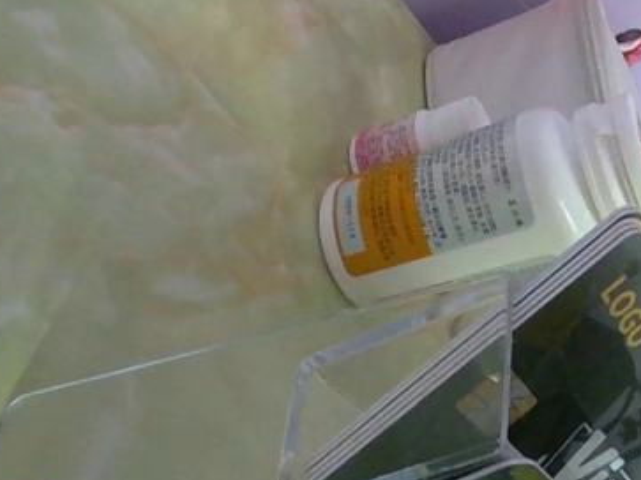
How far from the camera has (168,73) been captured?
19.7 centimetres

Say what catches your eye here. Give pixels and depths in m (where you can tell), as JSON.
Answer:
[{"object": "clear acrylic stand", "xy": [294, 406]}, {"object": "white bottle", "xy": [451, 207], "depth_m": 0.211}]

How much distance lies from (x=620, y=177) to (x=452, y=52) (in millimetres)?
195

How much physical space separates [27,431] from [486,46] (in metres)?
0.291

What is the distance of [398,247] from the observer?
0.729ft

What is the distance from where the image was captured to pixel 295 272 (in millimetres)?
222

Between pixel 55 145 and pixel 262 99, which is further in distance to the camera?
pixel 262 99

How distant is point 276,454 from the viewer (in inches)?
7.50

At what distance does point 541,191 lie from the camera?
0.196m

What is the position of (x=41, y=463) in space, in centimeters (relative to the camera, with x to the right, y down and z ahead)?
(-5.2, 4.2, 13.5)

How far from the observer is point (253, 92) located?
23.0 centimetres

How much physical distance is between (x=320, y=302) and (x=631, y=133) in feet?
0.358

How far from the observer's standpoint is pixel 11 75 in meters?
0.154

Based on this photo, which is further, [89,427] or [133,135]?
[133,135]

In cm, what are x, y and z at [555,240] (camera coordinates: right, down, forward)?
(6.9, 0.0, 19.9)

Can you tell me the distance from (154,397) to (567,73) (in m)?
0.242

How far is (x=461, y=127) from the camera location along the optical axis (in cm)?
25.0

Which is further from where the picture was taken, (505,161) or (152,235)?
(505,161)
